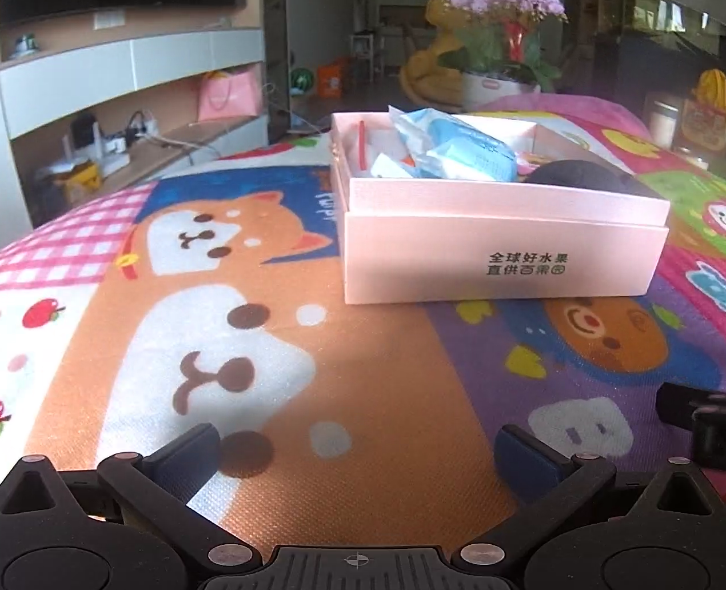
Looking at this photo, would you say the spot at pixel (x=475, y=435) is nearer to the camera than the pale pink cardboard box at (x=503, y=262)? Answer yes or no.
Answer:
Yes
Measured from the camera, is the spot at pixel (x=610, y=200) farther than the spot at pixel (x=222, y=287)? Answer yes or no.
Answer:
No
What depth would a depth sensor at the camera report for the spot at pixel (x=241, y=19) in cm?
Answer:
196.1 centimeters
